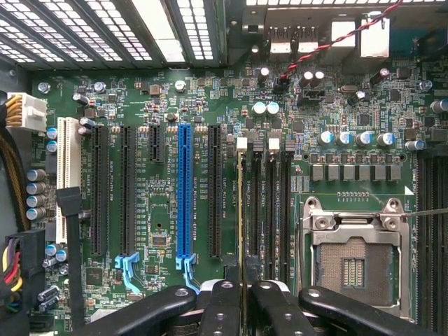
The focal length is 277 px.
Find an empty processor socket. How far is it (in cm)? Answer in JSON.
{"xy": [353, 262], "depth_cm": 18.7}
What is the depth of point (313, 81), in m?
0.19
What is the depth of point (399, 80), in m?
0.19
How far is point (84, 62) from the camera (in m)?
0.19
